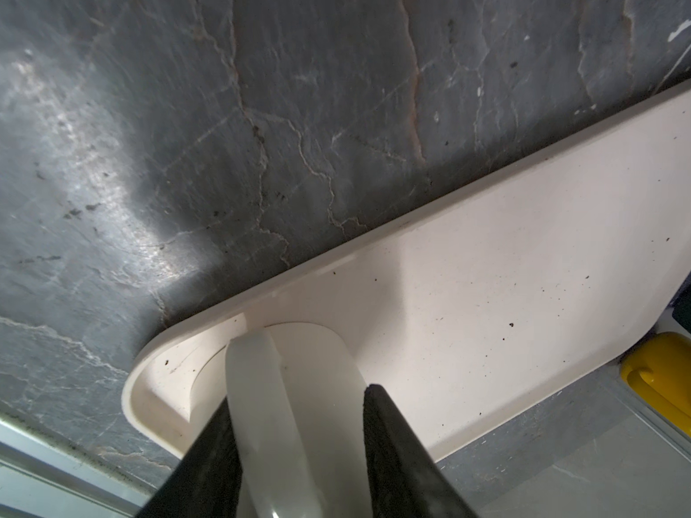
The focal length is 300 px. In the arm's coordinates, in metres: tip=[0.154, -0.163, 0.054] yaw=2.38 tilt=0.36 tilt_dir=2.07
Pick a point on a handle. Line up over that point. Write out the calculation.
Handle: at (257, 409)
Where the gripper would land: (269, 311)
Gap right in the picture ≈ -0.014 m
Gap up in the picture ≈ 0.017 m, after correcting for the viewing angle (in raw pixels, the point is below the landing spot)
Picture right, in the arm's axes = (cos(yaw), sin(yaw)) = (cos(2.38), sin(2.38)) = (-0.724, 0.690)
Picture up, in the arm's axes = (-sin(yaw), cos(yaw)) = (-0.690, -0.724)
Move = gap right × picture right + gap up × picture up = -0.014 × (-0.724, 0.690) + 0.017 × (-0.690, -0.724) = (-0.002, -0.022) m
Goal = tip + move = (0.154, -0.163) + (-0.002, -0.022) = (0.152, -0.185) m
Distance to move = √((-0.002)² + (-0.022)²) = 0.022 m
Lined up before the move (within 0.02 m)? 0.022 ≥ 0.02, so no
